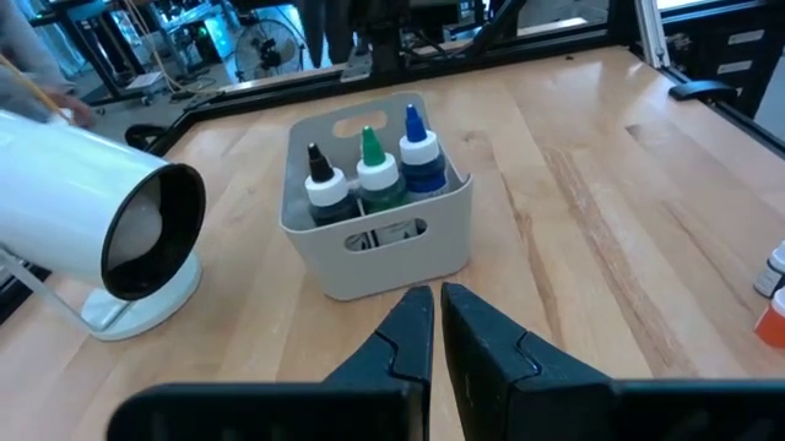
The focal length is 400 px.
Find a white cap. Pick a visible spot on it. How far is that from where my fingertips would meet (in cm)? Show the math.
Where the fingertips would meet: at (432, 295), depth ~ 11.0 cm
White cap: at (377, 177), depth ~ 26.4 cm
Ahead = object depth - fingertip depth = 26.4 - 11.0 = 15.4 cm
Right of the fingertips ~ -2.2 cm
Down from the fingertips ~ -5.2 cm
Straight-line distance = sqrt(ahead**2 + right**2 + down**2) = sqrt(15.4**2 + (-2.2)**2 + (-5.2)**2) = 16.4 cm
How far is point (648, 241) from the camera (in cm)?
29.6
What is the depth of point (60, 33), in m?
3.48
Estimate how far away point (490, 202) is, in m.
0.37
